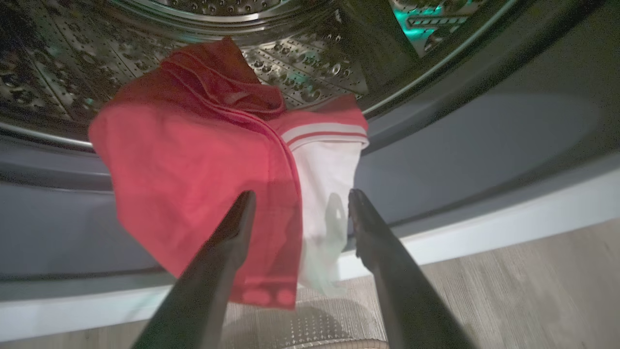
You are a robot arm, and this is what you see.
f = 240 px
[INFO] shallower of the point at [356, 202] and the point at [327, 230]: point at [356, 202]
[INFO] camera depth of the grey gasket at [460, 146] (cm): 12.1
[INFO] depth of the point at [127, 186] (cm): 12.0
[INFO] the point at [548, 252] distance from lens (cm): 53.1
